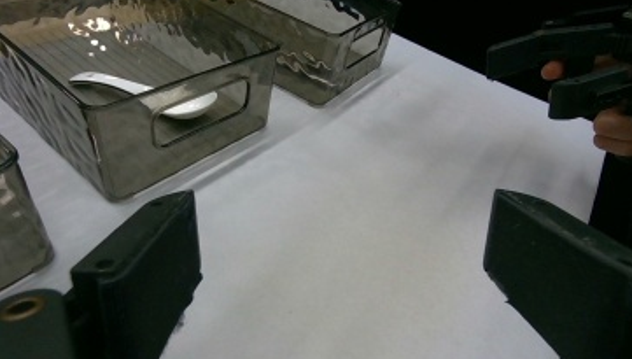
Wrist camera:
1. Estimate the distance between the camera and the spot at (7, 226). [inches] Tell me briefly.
The camera is separated from the spot at (7, 226) by 7.0in.
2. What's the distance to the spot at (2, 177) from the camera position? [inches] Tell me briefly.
The spot at (2, 177) lies at roughly 6.4in from the camera.
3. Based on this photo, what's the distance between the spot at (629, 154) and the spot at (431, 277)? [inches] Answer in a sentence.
The distance of the spot at (629, 154) from the spot at (431, 277) is about 7.2in.
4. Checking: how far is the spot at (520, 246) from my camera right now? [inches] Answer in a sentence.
The camera's distance to the spot at (520, 246) comes out to 3.2in.
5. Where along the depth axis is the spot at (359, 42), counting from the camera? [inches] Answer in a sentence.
The range from the camera to the spot at (359, 42) is 15.1in.
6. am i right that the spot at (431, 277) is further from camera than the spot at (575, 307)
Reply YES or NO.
YES
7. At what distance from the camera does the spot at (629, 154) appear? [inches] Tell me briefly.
From the lens, the spot at (629, 154) is about 11.4in away.
